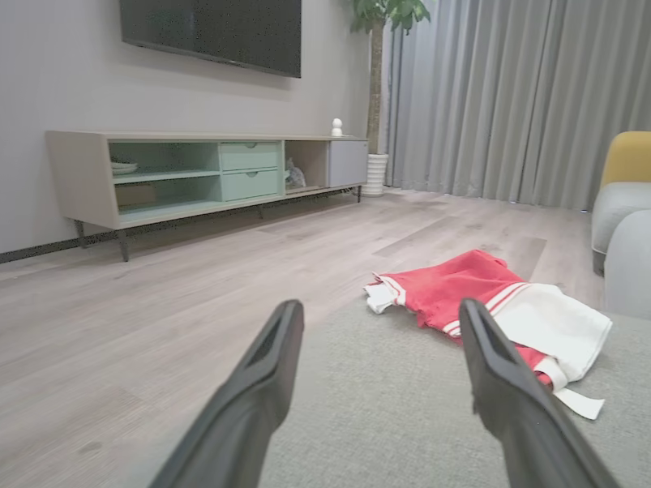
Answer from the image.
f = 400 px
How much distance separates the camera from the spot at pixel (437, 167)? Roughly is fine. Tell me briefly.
Somewhere near 386cm.

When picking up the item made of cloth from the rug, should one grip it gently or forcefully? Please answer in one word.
Gently

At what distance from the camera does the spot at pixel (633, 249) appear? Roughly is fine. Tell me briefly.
Maybe 97cm.

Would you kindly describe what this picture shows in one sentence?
The picture shows a living room with a low media cabinet beneath a wall-mounted screen, a potted plant by grey curtains, and a red and white garment lying on a grey rug in front of two dark gripper fingers.

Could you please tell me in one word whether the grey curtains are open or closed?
Closed

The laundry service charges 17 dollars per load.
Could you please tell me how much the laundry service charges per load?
The laundry service charges 17 dollars per load.

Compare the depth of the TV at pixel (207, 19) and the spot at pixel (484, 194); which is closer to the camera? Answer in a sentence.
The TV at pixel (207, 19) sits closer.

